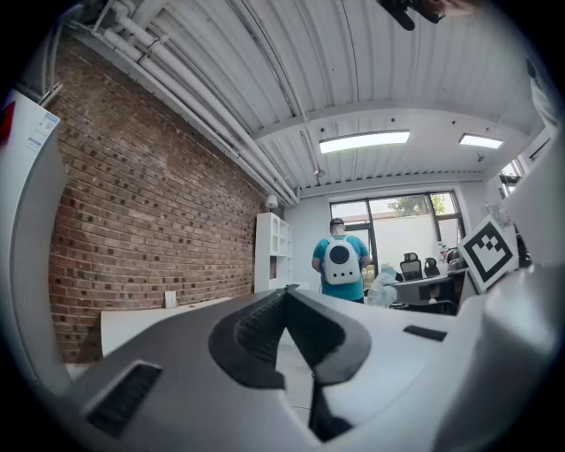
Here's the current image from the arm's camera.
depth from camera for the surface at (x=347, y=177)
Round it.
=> about 9 feet
